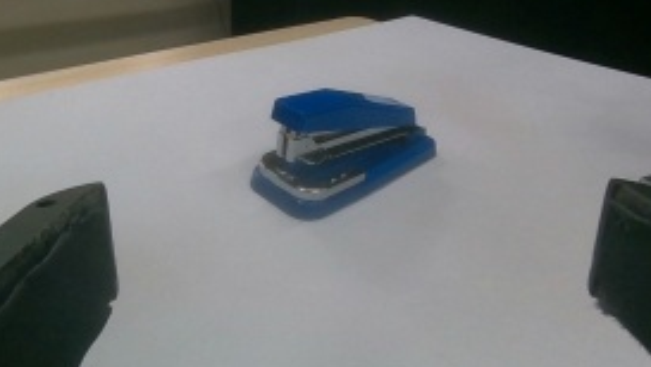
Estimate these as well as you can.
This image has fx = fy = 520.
[request] Next, the distance between the surface at (237, 172) and the surface at (406, 168).
1. 4.4 inches
2. 8.2 inches
3. 2.3 inches
[reply] 1.
[request] Which of these two is further from the camera: the stapler at pixel (339, 148), the surface at (239, 17)?
1. the stapler at pixel (339, 148)
2. the surface at (239, 17)
[reply] 2.
[request] How far apart, point to point, are the stapler at pixel (339, 148) and the surface at (98, 275)?
1. 9.4 inches
2. 2.2 inches
3. 4.6 inches
4. 1.1 inches
[reply] 1.
